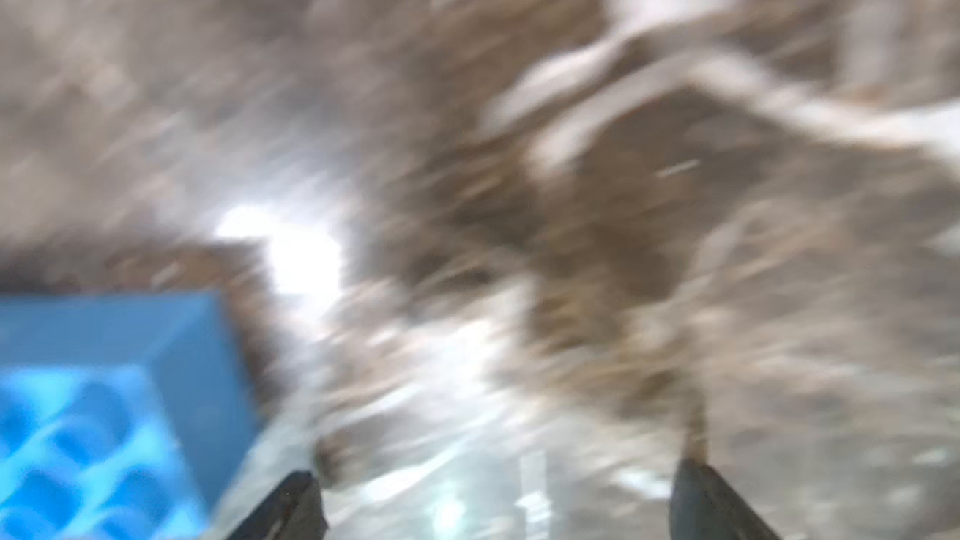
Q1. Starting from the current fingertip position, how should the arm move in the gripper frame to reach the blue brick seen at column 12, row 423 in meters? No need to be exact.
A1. Left by 0.07 metres, up by 0.03 metres, back by 0.01 metres.

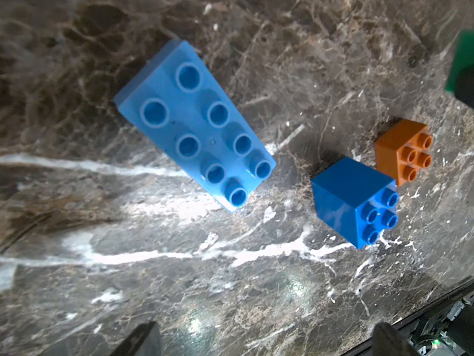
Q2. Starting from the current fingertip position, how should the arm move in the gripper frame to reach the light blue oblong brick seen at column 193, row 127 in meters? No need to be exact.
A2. Left by 0.03 metres, up by 0.06 metres, forward by 0.04 metres.

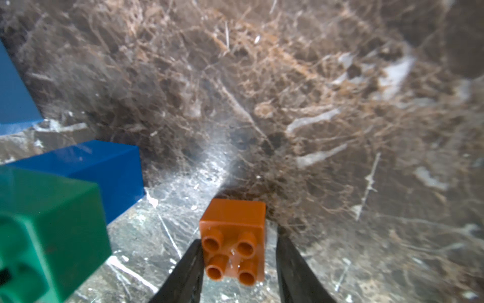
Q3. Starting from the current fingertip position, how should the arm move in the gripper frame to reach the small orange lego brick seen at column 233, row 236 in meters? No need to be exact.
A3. Left by 0.00 metres, up by 0.02 metres, back by 0.01 metres.

